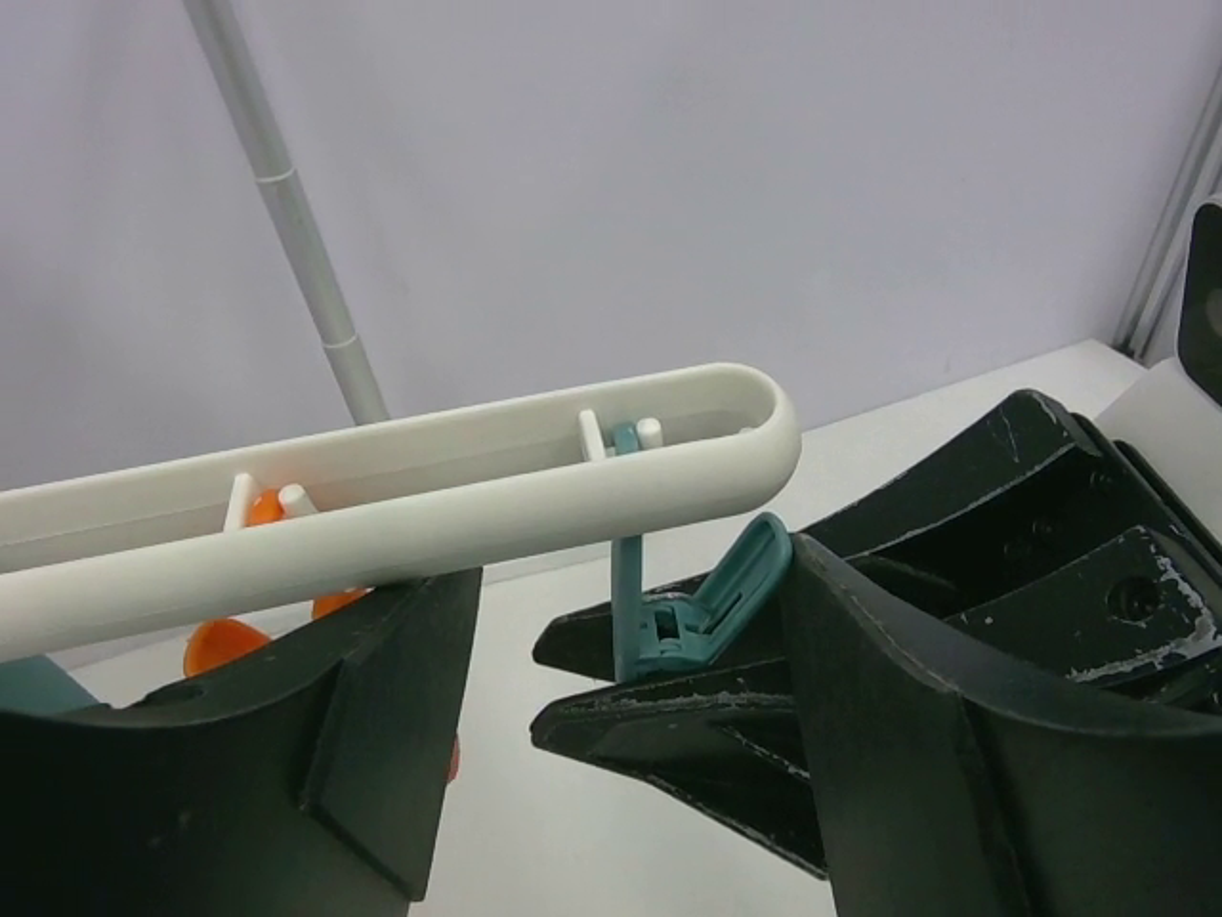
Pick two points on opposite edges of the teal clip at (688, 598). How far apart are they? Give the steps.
True span ≈ 3.3 cm
Endpoints: (613, 612), (780, 581)
Span in the image = √((780 - 613)² + (612 - 581)²) = 170 px
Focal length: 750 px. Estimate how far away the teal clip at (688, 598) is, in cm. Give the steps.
Distance = focal length × true span / span in the image = 750 × 3.3 / 170 = 14.6 cm
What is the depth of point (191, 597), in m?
0.110
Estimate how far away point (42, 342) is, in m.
0.456
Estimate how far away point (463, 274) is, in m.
0.533
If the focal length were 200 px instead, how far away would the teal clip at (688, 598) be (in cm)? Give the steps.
Distance = focal length × true span / span in the image = 200 × 3.3 / 170 = 3.9 cm
